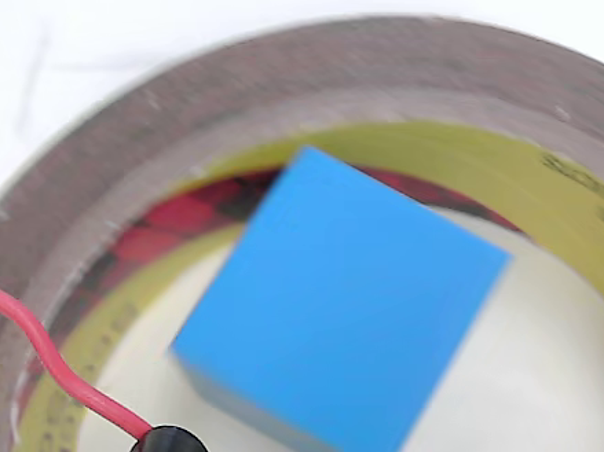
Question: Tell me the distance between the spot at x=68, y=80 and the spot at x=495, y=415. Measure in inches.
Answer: 6 in

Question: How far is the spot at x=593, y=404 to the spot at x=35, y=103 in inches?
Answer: 7 in

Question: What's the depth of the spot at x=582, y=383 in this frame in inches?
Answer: 8 in

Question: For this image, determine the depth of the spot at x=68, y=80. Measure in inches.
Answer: 10 in

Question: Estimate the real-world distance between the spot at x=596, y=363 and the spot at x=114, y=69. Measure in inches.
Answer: 6 in

